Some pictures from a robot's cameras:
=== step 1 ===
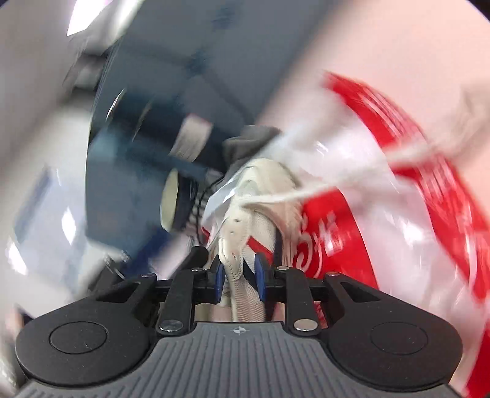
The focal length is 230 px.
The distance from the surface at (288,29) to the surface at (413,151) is 0.300 meters.
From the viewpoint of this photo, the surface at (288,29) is 0.283 meters away.
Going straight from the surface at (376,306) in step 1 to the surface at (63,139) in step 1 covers 3.451 meters.
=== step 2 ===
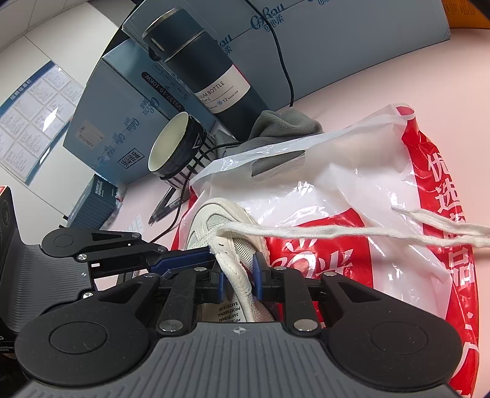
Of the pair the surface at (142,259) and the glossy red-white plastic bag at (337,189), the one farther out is the glossy red-white plastic bag at (337,189).
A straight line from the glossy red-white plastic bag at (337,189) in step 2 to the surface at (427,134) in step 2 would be 0.123 meters long.
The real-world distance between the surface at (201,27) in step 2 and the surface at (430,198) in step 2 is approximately 0.295 meters.
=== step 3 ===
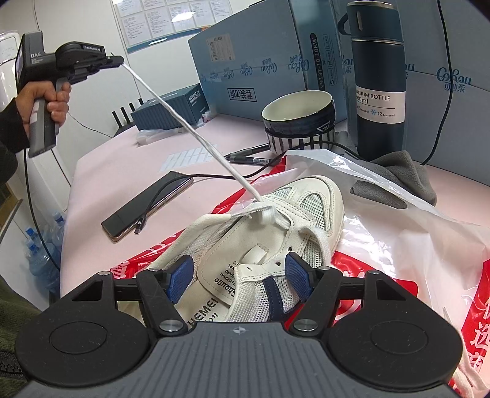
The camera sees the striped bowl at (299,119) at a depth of 0.281 meters.
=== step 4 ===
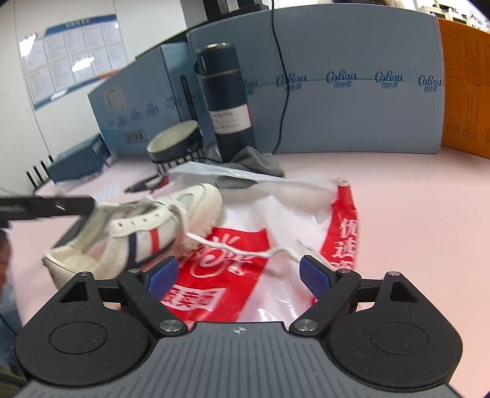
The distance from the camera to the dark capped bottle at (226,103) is 0.332 meters.
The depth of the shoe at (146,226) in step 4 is 0.219 meters.
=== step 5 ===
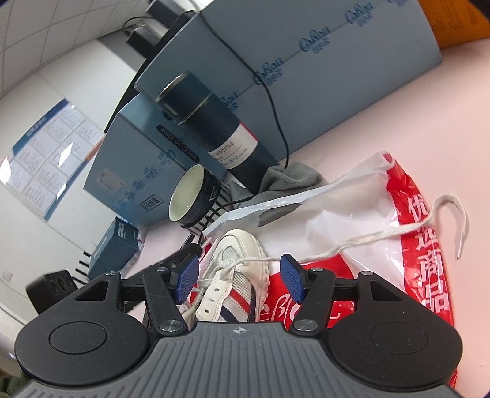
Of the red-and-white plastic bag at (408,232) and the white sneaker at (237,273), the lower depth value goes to the red-and-white plastic bag.
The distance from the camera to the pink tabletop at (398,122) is 0.247 meters.
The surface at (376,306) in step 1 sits 0.057 meters from the camera.
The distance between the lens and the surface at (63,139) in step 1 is 2.355 meters.
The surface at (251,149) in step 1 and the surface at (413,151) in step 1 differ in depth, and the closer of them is the surface at (413,151) in step 1.
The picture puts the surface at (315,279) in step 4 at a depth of 0.100 meters.
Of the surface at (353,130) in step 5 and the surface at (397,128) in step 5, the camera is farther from the surface at (353,130) in step 5.
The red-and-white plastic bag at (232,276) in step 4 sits 0.220 meters from the camera.
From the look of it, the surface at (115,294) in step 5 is 0.065 meters from the camera.
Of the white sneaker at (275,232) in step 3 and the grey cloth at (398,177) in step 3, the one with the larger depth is the grey cloth.
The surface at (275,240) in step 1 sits 0.167 meters from the camera.
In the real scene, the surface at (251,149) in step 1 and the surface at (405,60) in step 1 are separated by 0.208 meters, point to point.
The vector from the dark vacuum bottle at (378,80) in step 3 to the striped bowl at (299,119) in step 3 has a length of 0.121 meters.
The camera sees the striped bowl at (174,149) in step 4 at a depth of 0.393 meters.
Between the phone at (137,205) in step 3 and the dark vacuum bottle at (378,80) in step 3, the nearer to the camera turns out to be the dark vacuum bottle.
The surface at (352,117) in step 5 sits 0.329 meters from the camera.
